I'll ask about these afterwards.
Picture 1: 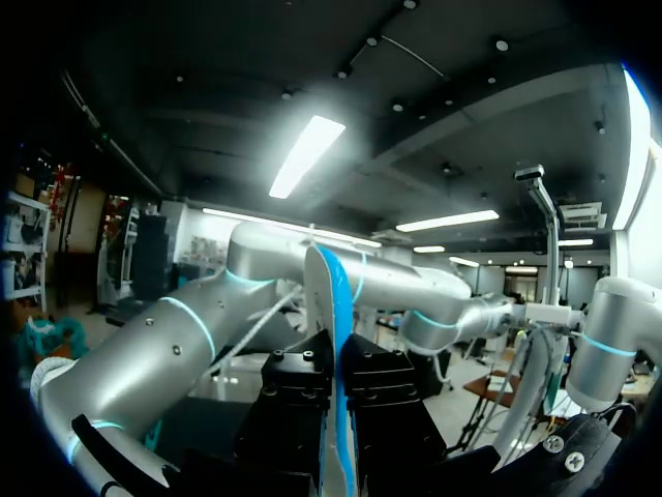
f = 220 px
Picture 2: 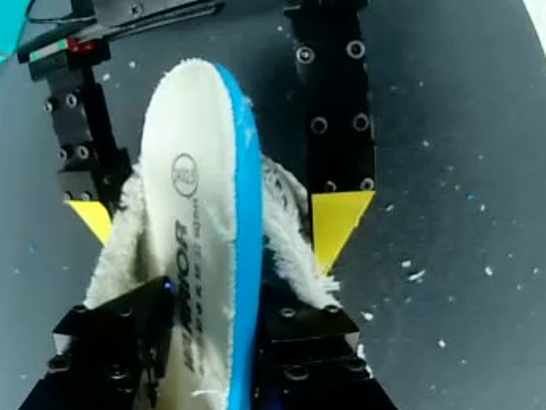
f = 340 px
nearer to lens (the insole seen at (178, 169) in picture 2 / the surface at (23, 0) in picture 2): the insole seen at (178, 169) in picture 2
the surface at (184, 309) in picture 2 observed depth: 0.1 m
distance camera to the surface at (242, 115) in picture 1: 2.2 m
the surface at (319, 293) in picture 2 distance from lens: 0.1 m
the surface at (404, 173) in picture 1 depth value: 3.1 m
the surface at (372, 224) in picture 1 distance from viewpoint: 5.3 m
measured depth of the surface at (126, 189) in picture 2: 0.1 m
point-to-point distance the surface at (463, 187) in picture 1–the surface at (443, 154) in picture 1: 1.0 m
